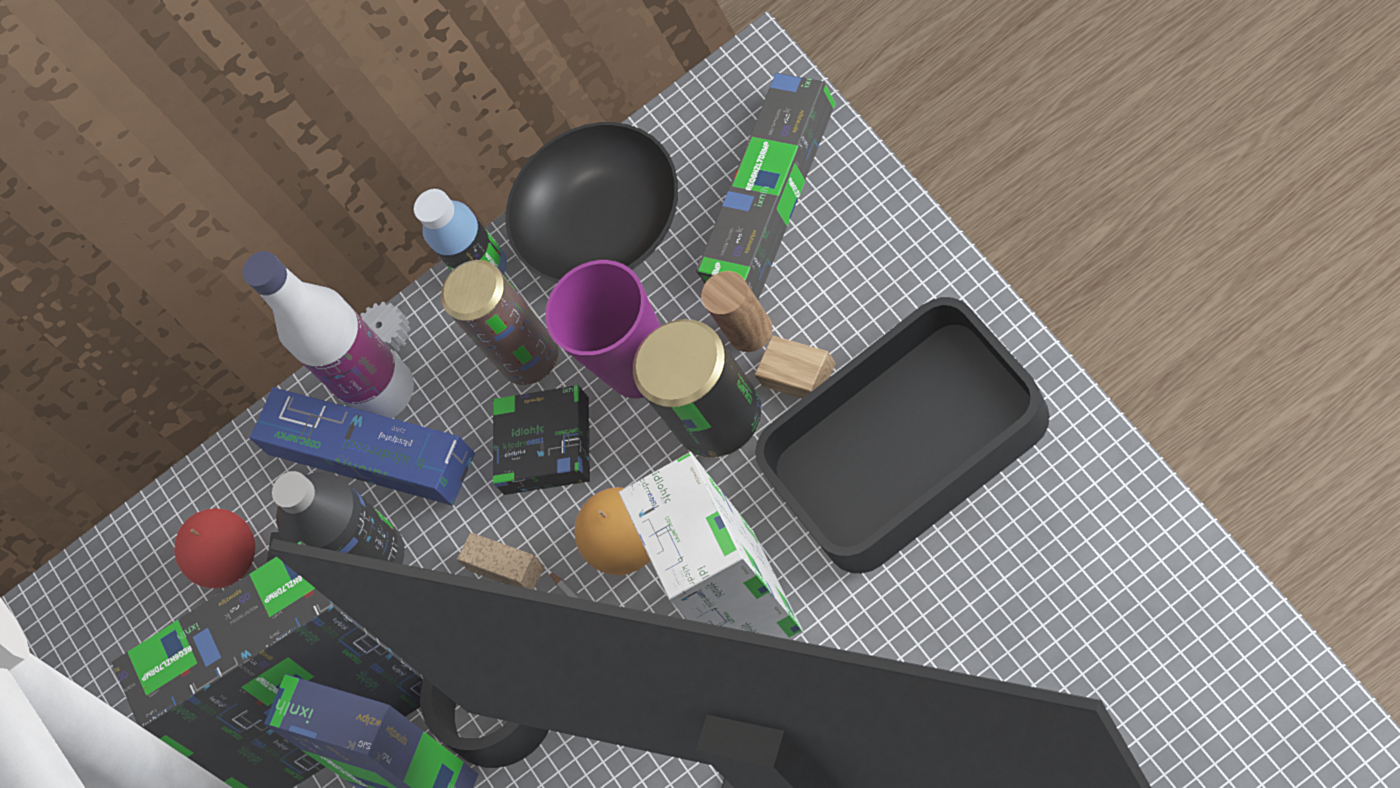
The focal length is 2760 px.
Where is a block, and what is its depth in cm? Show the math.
Position in the image: (793, 367)
Edges: (761, 359), (827, 378)
Apparent size = sqrt((827 - 761)^2 + (378 - 359)^2) = 69 px
Physical size: about 5.6 cm
Depth = focal length * physical size / apparent size = 2760 * 5.6 / 69 = 224.0 cm
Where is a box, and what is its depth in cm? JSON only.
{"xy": [363, 739], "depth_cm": 199.4}
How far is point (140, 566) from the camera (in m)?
2.328
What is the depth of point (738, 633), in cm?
161.7
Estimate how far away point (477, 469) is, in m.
2.265
